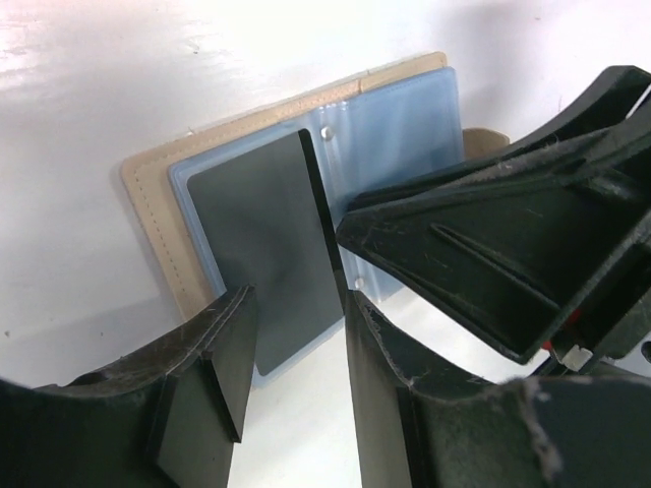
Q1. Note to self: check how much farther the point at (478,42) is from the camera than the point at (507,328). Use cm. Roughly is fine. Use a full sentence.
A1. The point at (478,42) is farther from the camera than the point at (507,328) by 8 centimetres.

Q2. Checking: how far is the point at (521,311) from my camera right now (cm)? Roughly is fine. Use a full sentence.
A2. The point at (521,311) sits 15 centimetres from the camera.

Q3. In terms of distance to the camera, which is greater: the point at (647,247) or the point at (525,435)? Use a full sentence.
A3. Ranking the point at (647,247) and the point at (525,435) by depth, the farther comes out as the point at (647,247).

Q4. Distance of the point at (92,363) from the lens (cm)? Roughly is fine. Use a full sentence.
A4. The depth at the point at (92,363) is 14 centimetres.

